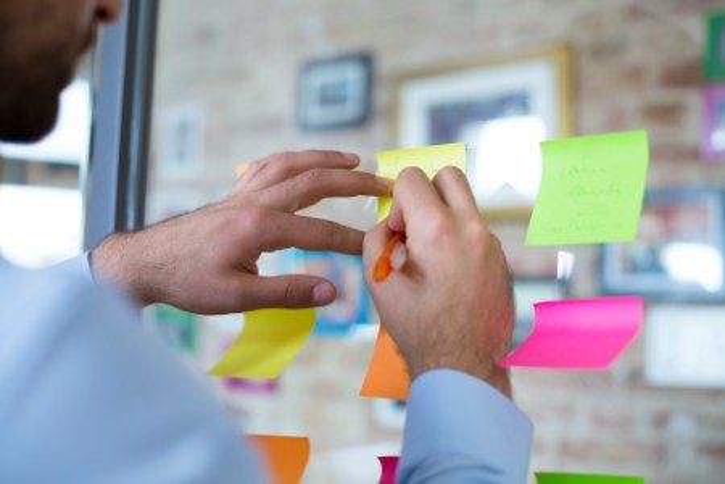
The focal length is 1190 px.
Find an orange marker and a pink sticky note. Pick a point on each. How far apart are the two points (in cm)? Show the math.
Orange marker: pixel (385, 258), depth ≈ 71.9 cm
Pink sticky note: pixel (579, 333), depth ≈ 72.2 cm
Difference across the image ≈ 12.6 cm
Depth difference = 72.2 - 71.9 = 0.3 cm
Total distance = sqrt(difference across the image^2 + depth difference^2) = sqrt(12.6^2 + 0.3^2) = 12.6 cm
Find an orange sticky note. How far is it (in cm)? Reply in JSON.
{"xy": [385, 371], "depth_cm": 79.9}
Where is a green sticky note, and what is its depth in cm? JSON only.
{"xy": [590, 189], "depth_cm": 72.5}
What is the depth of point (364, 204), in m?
0.83
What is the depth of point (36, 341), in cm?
53.2
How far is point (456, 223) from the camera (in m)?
0.71
